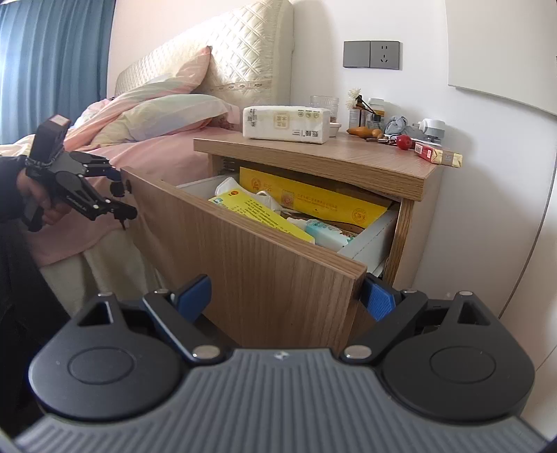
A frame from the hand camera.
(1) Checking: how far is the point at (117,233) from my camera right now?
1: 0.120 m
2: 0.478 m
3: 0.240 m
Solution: 2
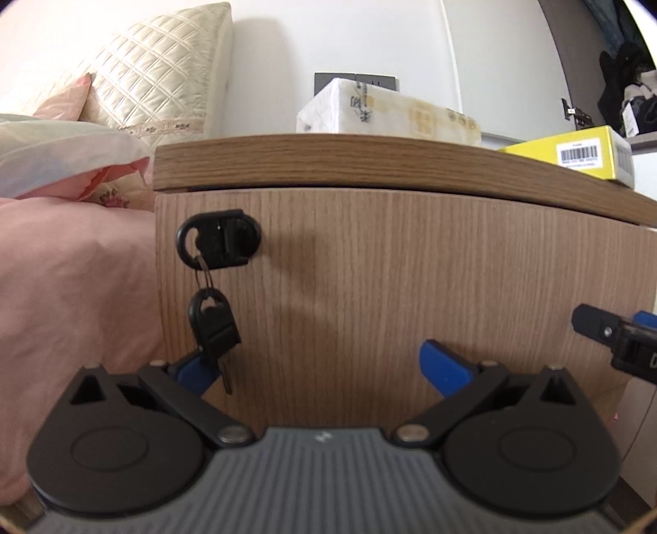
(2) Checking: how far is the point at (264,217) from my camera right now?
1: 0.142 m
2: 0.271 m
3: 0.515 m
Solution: 1
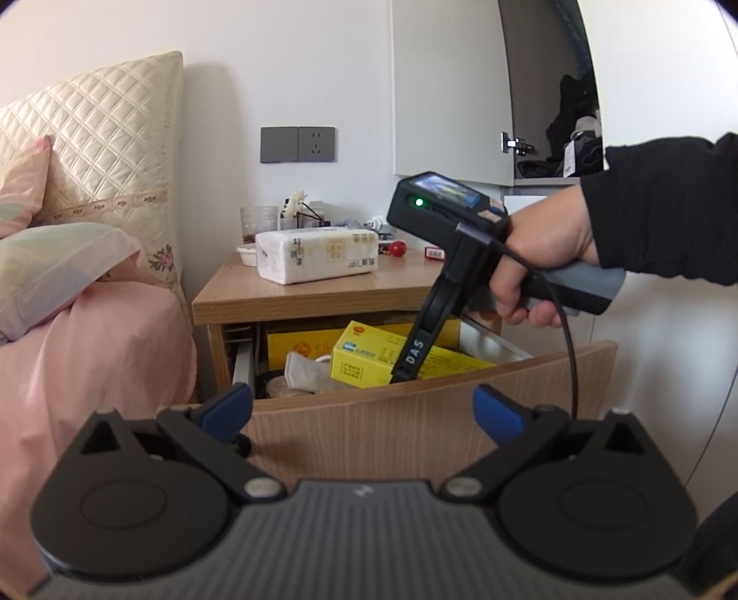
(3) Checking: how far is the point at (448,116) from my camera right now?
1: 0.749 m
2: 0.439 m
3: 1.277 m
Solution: 1
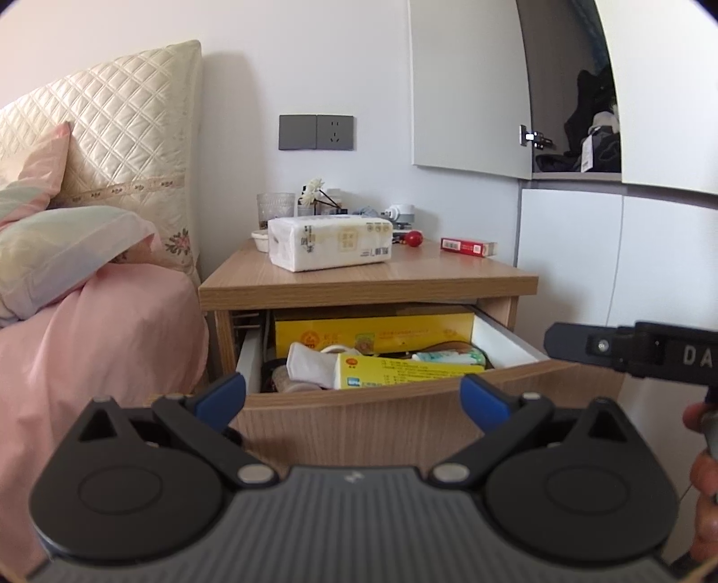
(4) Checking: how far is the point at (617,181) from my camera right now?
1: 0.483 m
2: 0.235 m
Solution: 1
